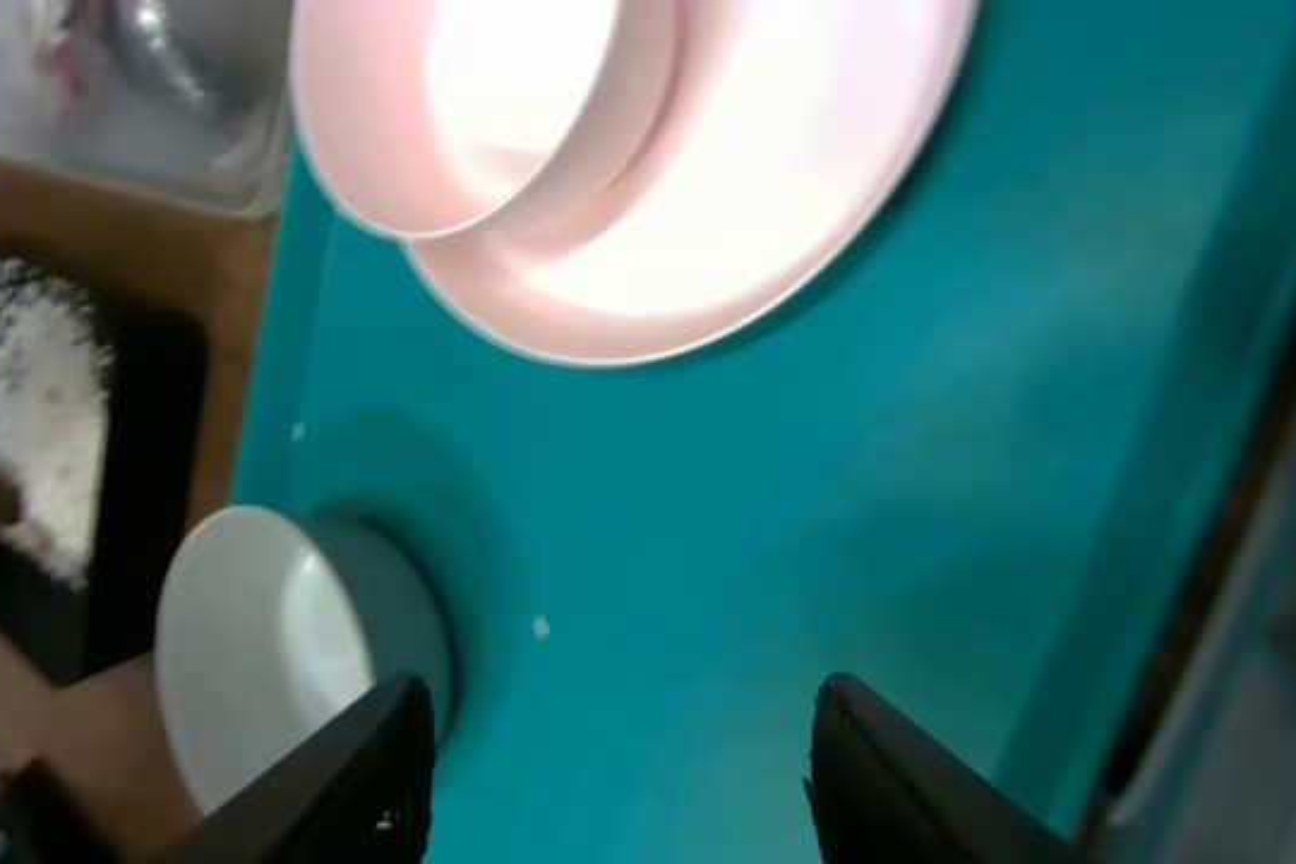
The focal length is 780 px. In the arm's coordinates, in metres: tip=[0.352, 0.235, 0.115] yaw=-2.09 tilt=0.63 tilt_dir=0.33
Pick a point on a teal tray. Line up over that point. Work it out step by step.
Teal tray: pixel (891, 495)
Where the gripper would land: (847, 554)
Error right in the image ~ 0.011 m
Error up in the image ~ 0.015 m
Image right, in the arm's axes = (cos(yaw), sin(yaw)) = (cos(-2.09), sin(-2.09)) = (-0.496, -0.868)
Image up, in the arm's axes = (-sin(yaw), cos(yaw)) = (0.868, -0.496)
Move = error right * image right + error up * image up = 0.011 * (-0.496, -0.868) + 0.015 * (0.868, -0.496) = (0.008, -0.017) m
Goal = tip + move = (0.352, 0.235) + (0.008, -0.017) = (0.360, 0.218) m
Distance to move = sqrt(0.008**2 + (-0.017)**2) = 0.019 m
Lined up to begin with (within 0.02 m)? 0.019 < 0.02, so yes
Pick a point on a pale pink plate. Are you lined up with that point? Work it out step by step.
Pale pink plate: pixel (651, 267)
Where the gripper would land: (847, 554)
Error right in the image ~ -0.054 m
Error up in the image ~ 0.076 m
Image right, in the arm's axes = (cos(yaw), sin(yaw)) = (cos(-2.09), sin(-2.09)) = (-0.496, -0.868)
Image up, in the arm's axes = (-sin(yaw), cos(yaw)) = (0.868, -0.496)
Move = error right * image right + error up * image up = -0.054 * (-0.496, -0.868) + 0.076 * (0.868, -0.496) = (0.093, 0.009) m
Goal = tip + move = (0.352, 0.235) + (0.093, 0.009) = (0.445, 0.244) m
Distance to move = sqrt(0.093**2 + 0.009**2) = 0.093 m
Lined up (within 0.02 m)? 0.093 >= 0.02, so no
